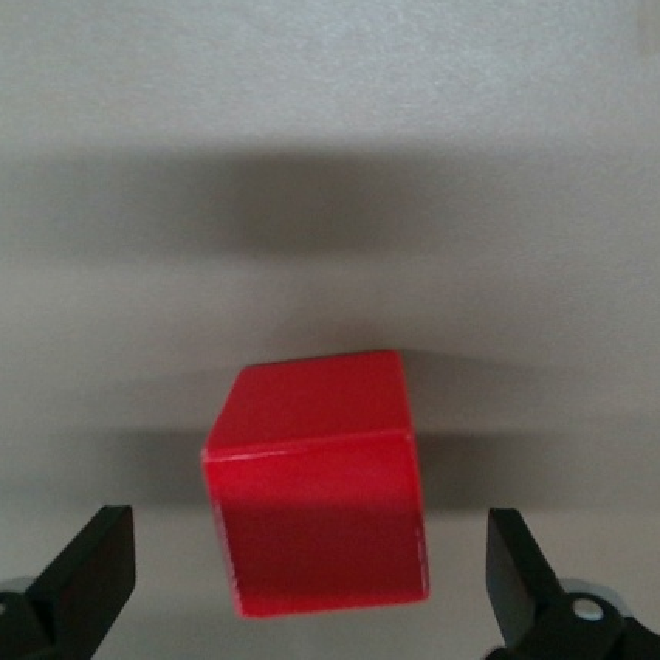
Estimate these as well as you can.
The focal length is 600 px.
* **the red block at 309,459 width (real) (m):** 0.048
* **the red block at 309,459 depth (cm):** 13.6
